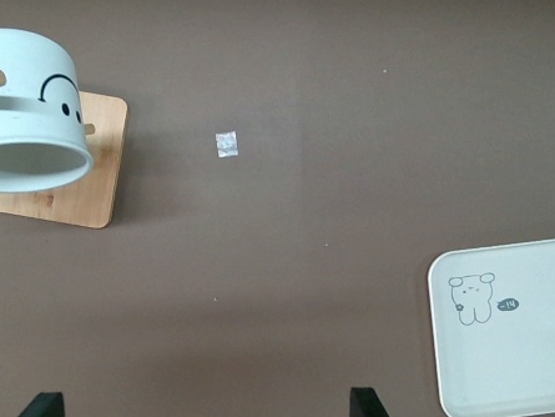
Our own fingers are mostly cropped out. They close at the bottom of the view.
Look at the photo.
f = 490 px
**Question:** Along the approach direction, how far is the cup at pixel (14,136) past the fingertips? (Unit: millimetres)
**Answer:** 141 millimetres

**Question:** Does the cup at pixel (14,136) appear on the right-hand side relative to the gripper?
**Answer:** No

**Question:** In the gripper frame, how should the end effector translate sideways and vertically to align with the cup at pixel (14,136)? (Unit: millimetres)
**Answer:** 130 millimetres left, then 100 millimetres up

